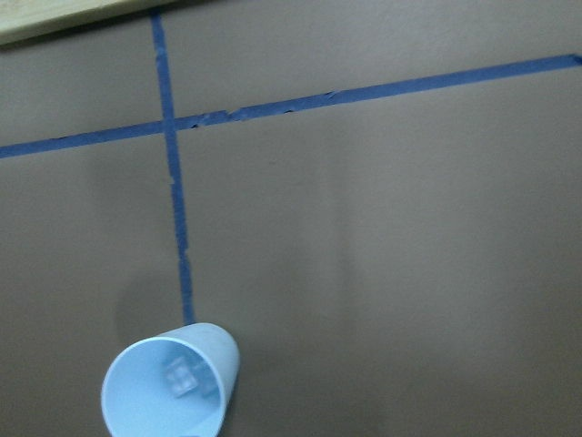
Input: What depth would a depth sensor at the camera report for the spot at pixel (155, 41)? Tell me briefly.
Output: Close to 34.3 centimeters.
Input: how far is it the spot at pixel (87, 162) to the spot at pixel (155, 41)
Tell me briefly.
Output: ~11.4 centimeters
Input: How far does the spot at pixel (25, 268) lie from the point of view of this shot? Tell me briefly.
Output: Around 35.4 centimeters.
